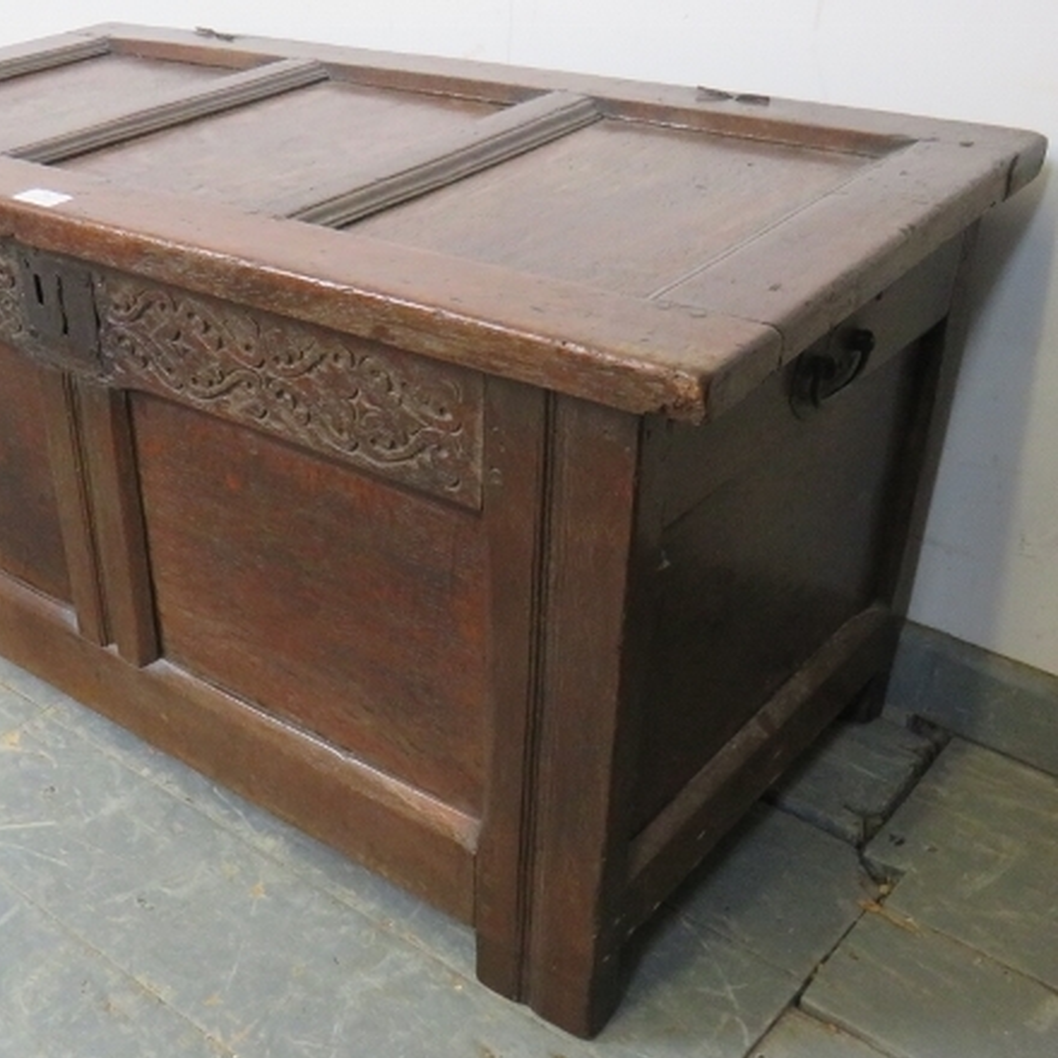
- Measure longest side of the side panel seen at 765,556.
- Looks like 47 cm.
- Estimate how far from the lens the lid panel seen at 616,203 is.
- Its depth is about 181 cm.
